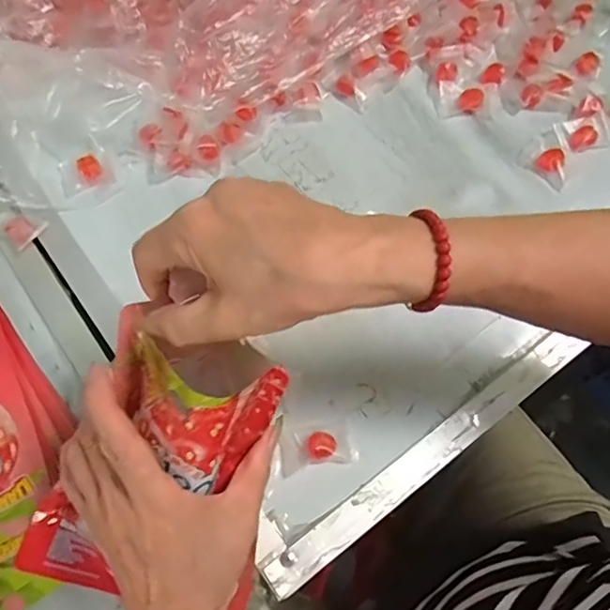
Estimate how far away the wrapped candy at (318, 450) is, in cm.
39.1
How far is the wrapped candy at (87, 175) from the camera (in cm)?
46.9
